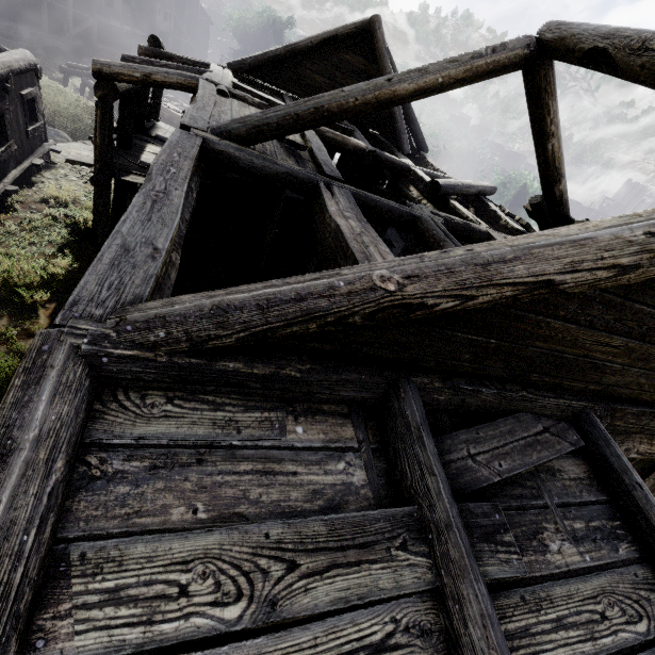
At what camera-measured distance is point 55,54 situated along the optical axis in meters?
32.8

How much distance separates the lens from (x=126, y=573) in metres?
1.48

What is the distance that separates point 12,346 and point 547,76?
11431 millimetres

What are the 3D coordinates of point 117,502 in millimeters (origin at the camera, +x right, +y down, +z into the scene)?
(-1006, 836, 1628)

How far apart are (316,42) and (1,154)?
423 inches

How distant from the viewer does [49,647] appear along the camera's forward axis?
1.28 meters

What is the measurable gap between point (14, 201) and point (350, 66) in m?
12.4

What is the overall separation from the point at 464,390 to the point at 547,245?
1.35 m

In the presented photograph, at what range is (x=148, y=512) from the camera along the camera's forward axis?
5.42 ft

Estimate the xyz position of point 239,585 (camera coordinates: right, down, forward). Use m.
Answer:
(-0.41, 1.19, 1.59)

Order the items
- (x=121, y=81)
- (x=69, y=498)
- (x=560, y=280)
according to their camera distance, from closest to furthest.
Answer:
(x=69, y=498), (x=560, y=280), (x=121, y=81)

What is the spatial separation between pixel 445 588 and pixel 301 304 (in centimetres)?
173

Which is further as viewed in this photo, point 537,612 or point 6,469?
point 537,612

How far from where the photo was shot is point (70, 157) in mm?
9587

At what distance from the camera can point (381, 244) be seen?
14.6ft

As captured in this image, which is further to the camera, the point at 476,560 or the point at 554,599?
the point at 554,599

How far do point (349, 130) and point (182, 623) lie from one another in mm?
13139

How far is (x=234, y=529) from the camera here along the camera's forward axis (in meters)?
1.71

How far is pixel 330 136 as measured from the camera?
9862 millimetres

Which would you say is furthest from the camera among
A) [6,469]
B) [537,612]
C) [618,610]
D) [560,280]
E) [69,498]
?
[618,610]

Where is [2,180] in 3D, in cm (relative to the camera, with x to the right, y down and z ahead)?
(-1015, -460, 1049)

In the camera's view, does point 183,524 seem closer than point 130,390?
Yes

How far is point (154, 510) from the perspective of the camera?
65.6 inches
